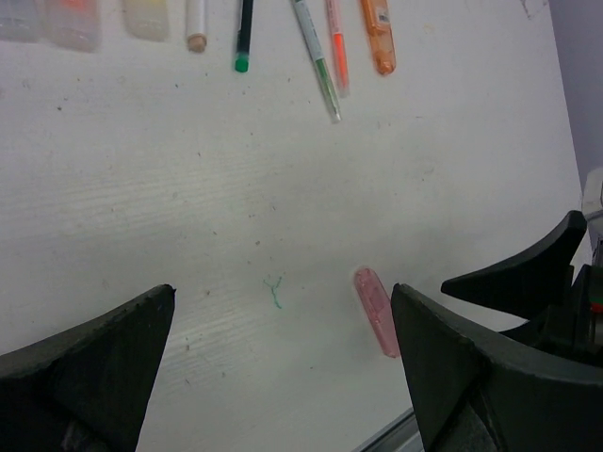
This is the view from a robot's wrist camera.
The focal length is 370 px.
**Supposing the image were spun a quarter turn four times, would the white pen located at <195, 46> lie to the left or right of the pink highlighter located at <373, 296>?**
Left

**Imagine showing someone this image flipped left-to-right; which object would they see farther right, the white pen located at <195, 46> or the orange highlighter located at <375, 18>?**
The white pen

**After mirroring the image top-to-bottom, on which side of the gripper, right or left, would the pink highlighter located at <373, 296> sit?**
Right

